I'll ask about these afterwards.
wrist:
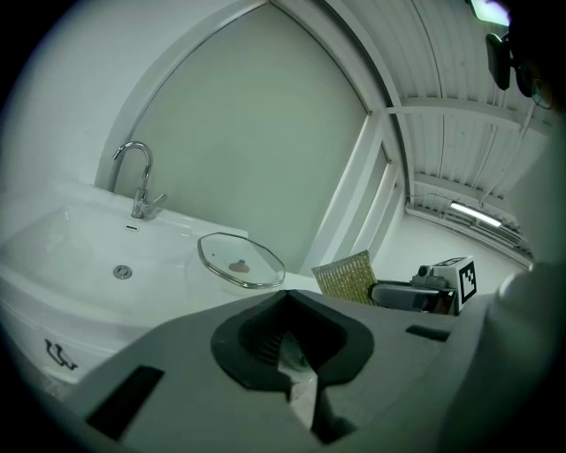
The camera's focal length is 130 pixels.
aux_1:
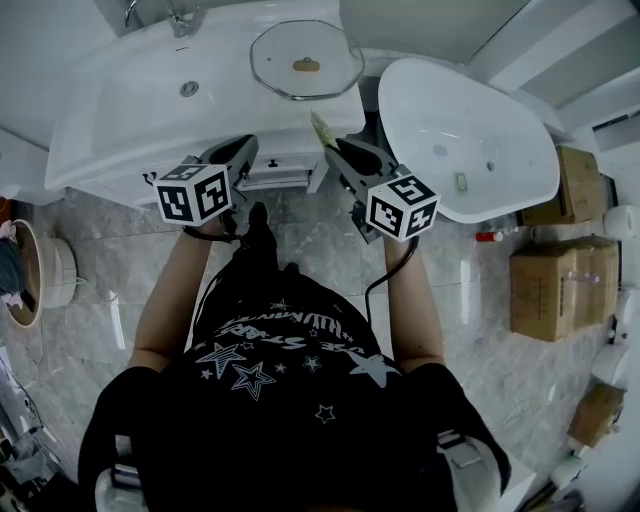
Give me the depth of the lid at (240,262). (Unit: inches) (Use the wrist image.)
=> Approx. 17.9 inches.
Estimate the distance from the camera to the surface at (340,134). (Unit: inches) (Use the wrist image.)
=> Approx. 44.1 inches.
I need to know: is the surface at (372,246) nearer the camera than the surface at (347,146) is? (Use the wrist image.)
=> No.
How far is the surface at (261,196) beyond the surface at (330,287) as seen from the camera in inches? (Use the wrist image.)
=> Approx. 28.0 inches.
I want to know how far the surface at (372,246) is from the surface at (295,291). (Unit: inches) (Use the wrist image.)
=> Approx. 124.6 inches.
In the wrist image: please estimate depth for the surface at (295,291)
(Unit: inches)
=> Approx. 4.0 inches.
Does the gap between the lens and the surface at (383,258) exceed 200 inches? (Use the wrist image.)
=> No.
